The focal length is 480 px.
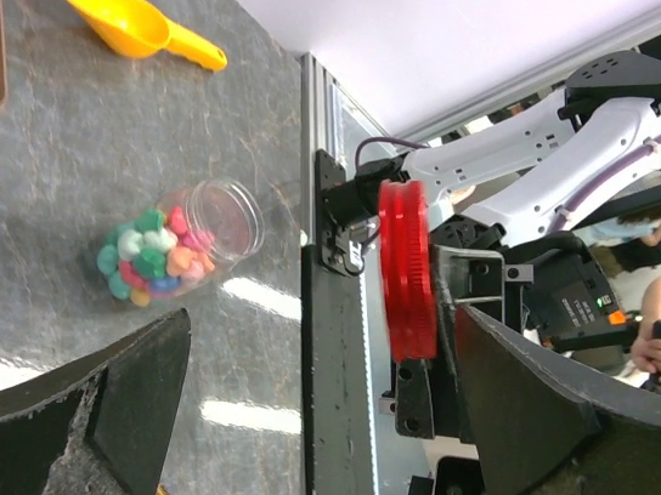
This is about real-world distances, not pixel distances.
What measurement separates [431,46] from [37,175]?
0.689m

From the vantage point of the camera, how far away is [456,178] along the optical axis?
56.5cm

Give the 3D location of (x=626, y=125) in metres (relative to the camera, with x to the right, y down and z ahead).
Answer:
(0.249, -0.103, 0.403)

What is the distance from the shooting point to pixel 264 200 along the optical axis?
592mm

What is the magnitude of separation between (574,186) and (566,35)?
57.1cm

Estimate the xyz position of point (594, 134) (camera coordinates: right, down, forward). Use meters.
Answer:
(0.230, -0.099, 0.415)

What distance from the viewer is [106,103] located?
439 mm

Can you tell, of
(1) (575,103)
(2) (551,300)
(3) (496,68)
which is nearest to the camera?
(2) (551,300)

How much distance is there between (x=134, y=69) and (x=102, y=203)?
0.532 ft

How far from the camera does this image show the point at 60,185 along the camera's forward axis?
1.231 feet

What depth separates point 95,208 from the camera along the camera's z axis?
0.394 m

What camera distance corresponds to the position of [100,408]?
3.48 inches

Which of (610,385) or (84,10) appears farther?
(84,10)

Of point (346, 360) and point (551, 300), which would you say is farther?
point (346, 360)

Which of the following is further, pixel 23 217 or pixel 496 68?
pixel 496 68

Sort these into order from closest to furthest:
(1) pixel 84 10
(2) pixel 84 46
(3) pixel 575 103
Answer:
1. (1) pixel 84 10
2. (2) pixel 84 46
3. (3) pixel 575 103

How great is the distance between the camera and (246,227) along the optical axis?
14.16 inches

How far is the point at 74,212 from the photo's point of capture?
0.378 m

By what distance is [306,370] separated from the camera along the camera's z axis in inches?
22.21

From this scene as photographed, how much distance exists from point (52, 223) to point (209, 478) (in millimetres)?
245

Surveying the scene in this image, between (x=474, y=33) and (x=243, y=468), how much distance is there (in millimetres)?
760

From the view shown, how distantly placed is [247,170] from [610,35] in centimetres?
68.6

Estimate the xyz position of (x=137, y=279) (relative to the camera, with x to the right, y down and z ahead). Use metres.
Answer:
(-0.145, 0.024, 0.356)
